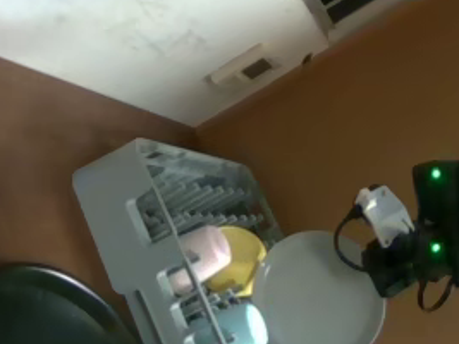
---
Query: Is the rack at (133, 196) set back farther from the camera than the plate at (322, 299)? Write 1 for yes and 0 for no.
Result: 0
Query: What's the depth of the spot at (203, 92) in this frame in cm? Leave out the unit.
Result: 112.1
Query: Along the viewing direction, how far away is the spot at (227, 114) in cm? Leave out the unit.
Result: 128.6
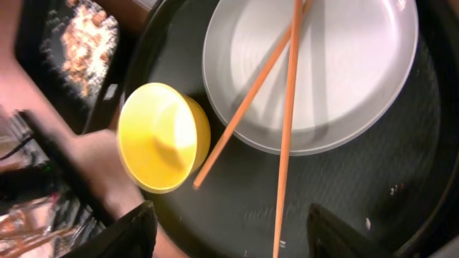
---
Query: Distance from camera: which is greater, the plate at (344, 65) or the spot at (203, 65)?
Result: spot at (203, 65)
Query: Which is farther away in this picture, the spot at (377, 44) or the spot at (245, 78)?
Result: spot at (245, 78)
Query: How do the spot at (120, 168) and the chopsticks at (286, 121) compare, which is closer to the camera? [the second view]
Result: chopsticks at (286, 121)
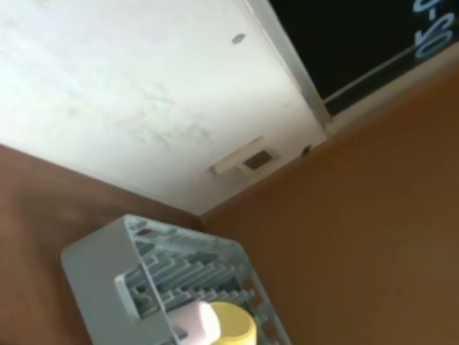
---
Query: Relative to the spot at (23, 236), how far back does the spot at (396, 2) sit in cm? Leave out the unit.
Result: 32.1
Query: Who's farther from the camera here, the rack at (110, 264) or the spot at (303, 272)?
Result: spot at (303, 272)
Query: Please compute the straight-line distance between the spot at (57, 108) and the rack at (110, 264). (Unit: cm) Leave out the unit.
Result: 21.4
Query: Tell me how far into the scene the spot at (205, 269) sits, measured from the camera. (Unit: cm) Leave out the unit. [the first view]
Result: 75.2
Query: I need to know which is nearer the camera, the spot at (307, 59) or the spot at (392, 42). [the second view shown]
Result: spot at (392, 42)
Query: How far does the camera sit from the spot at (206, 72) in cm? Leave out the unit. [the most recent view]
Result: 78.1
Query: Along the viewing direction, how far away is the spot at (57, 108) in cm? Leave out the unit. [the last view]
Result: 69.4
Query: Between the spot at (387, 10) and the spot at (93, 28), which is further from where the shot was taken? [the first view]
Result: spot at (387, 10)
